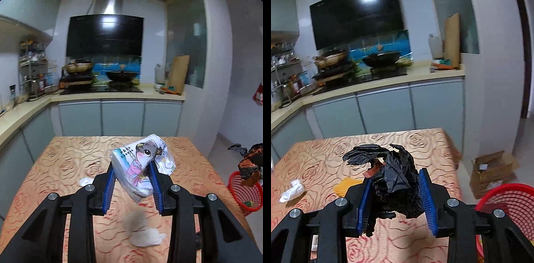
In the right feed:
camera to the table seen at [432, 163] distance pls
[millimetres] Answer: 390 mm
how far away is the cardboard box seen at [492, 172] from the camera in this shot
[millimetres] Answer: 868 mm
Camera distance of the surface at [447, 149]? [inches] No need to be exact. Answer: 17 in
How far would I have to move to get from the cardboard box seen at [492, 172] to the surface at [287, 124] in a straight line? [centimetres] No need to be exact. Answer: 136 cm
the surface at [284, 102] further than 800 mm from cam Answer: yes
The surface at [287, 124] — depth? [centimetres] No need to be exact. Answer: 80 cm
